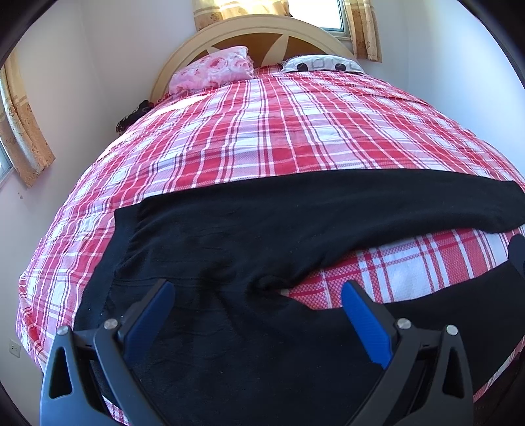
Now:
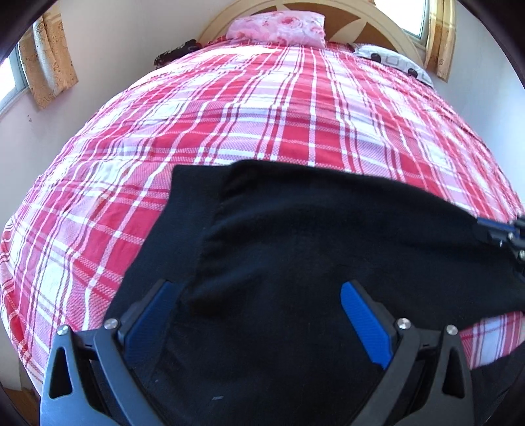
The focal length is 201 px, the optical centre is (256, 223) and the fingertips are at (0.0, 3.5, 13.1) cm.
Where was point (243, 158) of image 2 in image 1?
[153, 195]
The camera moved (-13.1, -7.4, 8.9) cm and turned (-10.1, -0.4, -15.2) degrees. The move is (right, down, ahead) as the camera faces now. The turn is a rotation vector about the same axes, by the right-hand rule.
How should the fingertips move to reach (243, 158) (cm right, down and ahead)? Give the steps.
Match in image 1: (153, 195)
Lens distortion: too large to triangulate
Depth by eye ≈ 21.2 cm
Right of the camera ≈ -1.4 cm
Down from the camera ≈ -7.1 cm
Offset = (right, down, depth) - fingertips = (-1.4, -7.1, 21.2) - (0.0, 3.5, 13.1) = (-1.4, -10.6, 8.1) cm
Between the fingers? no
